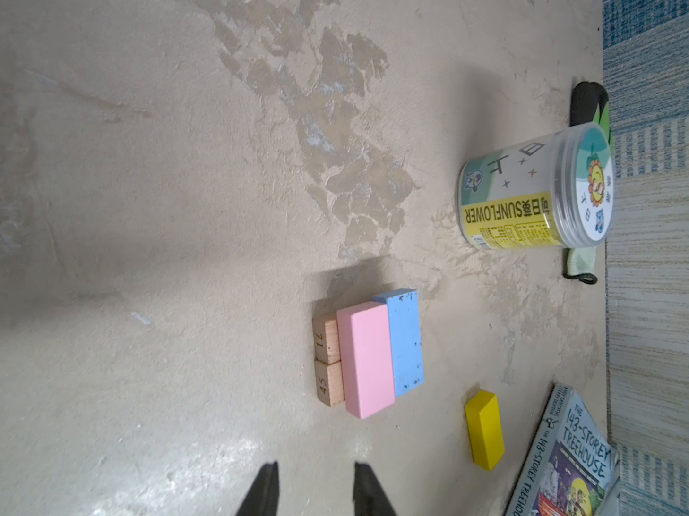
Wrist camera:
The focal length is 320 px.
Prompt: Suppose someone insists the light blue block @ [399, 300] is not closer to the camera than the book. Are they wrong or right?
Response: wrong

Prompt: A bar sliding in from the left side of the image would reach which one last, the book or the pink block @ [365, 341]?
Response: the book

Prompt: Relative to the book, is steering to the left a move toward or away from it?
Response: away from

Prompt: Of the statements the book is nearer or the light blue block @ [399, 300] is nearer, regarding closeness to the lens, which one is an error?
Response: the book is nearer

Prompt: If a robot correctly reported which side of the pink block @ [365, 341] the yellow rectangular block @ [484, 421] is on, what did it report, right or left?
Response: right

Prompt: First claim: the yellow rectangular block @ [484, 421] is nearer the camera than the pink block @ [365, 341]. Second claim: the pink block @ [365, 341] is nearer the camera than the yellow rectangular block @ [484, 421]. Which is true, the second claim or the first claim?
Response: the second claim

